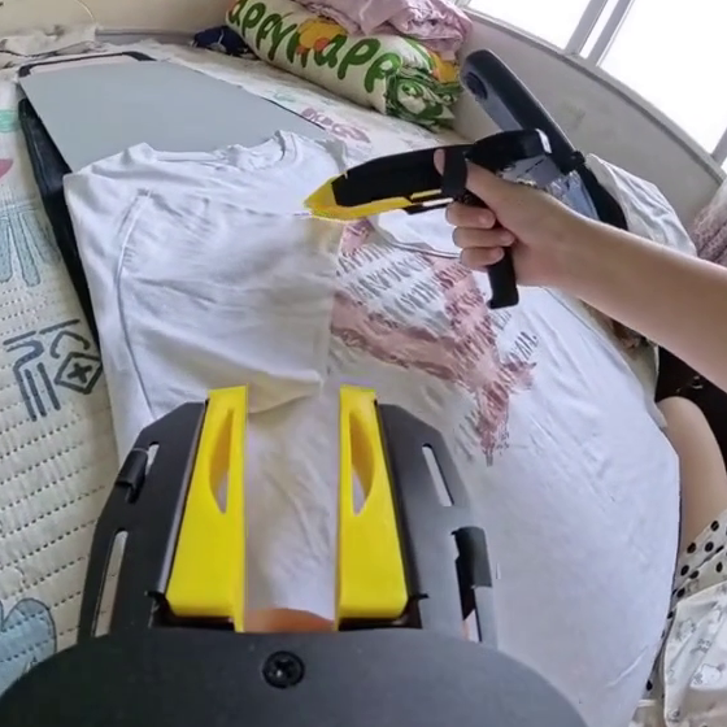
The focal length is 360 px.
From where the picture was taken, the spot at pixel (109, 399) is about 9.7 in away.
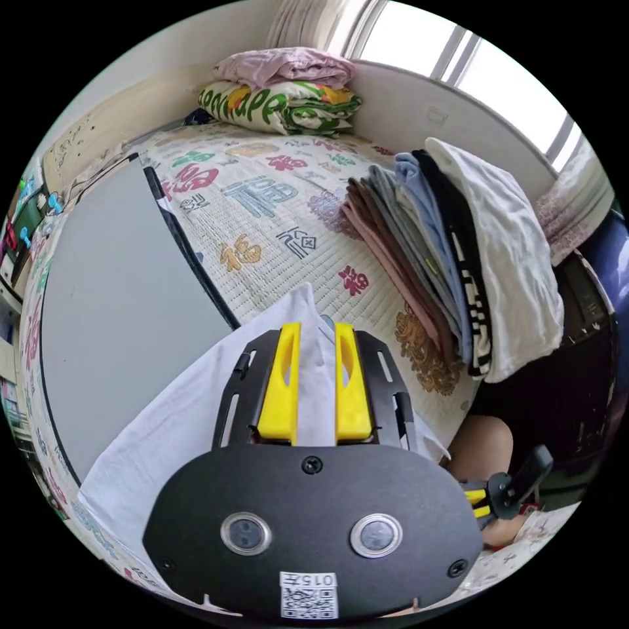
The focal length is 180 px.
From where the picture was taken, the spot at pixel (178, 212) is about 15.7 in away.
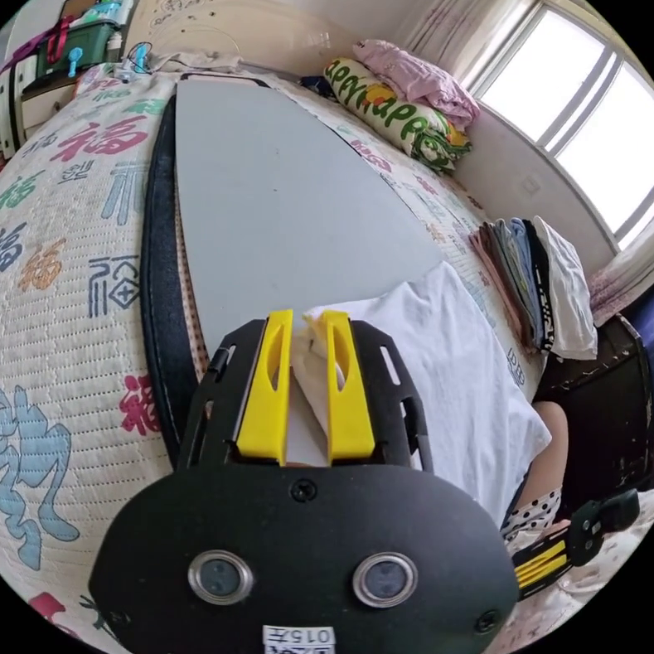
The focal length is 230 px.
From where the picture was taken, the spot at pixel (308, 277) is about 14.1 in away.
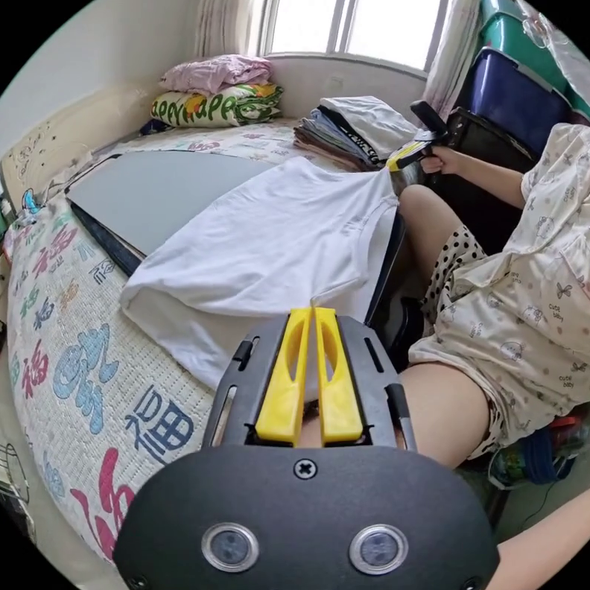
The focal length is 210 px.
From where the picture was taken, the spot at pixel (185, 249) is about 19.0 in away.
